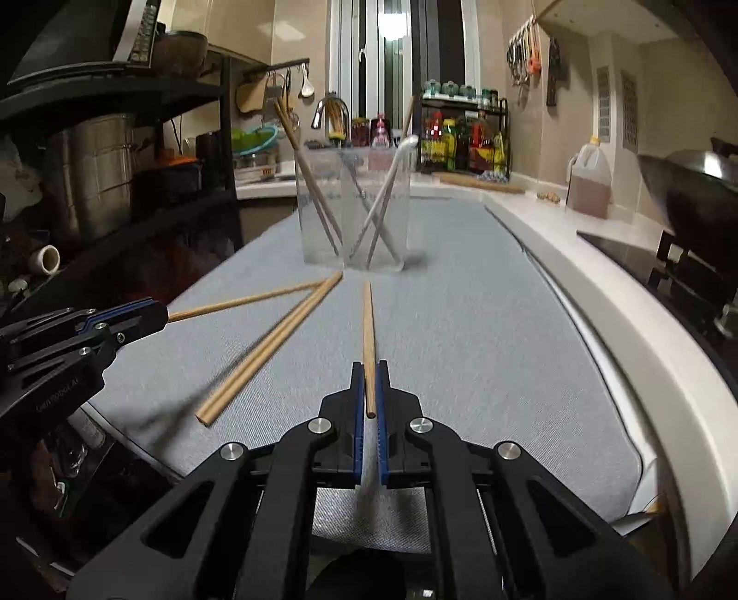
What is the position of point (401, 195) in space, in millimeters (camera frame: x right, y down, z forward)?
(39, -130, 324)

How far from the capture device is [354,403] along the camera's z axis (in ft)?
0.31

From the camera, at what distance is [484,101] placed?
0.94 m

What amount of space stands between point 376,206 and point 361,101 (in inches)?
50.10

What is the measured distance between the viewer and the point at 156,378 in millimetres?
183

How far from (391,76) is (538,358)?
150.4 centimetres

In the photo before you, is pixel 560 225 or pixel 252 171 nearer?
pixel 560 225

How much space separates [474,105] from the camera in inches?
37.35

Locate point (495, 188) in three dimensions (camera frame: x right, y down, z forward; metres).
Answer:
(0.395, -0.358, 0.773)

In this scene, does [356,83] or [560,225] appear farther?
[356,83]

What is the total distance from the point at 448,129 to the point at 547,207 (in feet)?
2.13

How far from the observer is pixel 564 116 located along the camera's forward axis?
2.033 ft

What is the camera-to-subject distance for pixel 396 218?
34.0 centimetres

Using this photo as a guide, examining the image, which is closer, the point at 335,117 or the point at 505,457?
the point at 505,457

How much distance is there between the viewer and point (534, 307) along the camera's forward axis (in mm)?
280

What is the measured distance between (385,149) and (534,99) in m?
0.87

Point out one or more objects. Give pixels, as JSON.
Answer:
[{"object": "clear container", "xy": [353, 213]}]

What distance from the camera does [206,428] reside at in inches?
5.97
